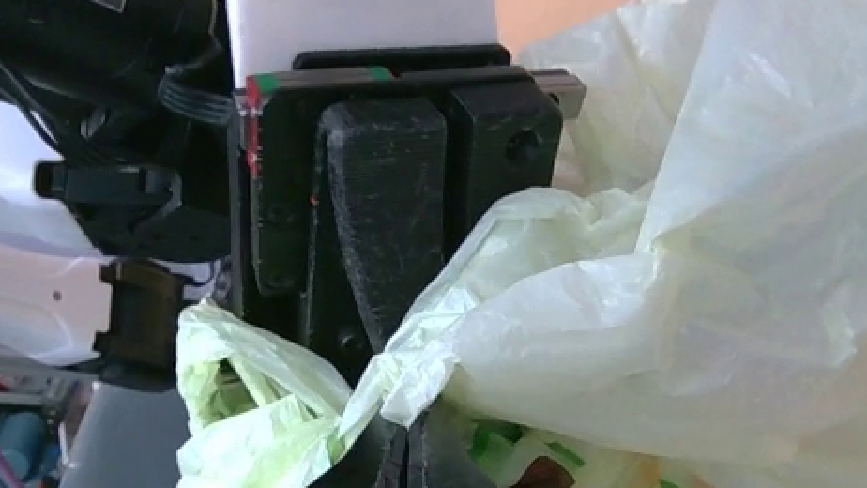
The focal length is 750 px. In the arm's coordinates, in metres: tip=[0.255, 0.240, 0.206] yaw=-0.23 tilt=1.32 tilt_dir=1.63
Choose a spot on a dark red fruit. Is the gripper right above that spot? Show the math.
Dark red fruit: at (541, 487)
Going straight down, the gripper lands at: (807, 468)
Offset right in the picture ≈ 0.010 m, ignoring height (the point only appears left of the landing spot because of the viewpoint)
Offset up in the picture ≈ -0.015 m
Picture right, in the arm's axes = (cos(yaw), sin(yaw)) = (cos(-0.23), sin(-0.23)) = (0.974, -0.228)
Picture up, in the arm's axes = (-sin(yaw), cos(yaw)) = (0.228, 0.974)
Move = offset right × picture right + offset up × picture up = 0.010 × (0.974, -0.228) + (-0.015) × (0.228, 0.974) = (0.006, -0.017) m
Target = tip + move = (0.255, 0.240) + (0.006, -0.017) = (0.261, 0.223) m
Length of the move = √(0.006² + (-0.017)²) = 0.018 m
Lined up (within 0.02 m)? 0.018 < 0.02, so yes
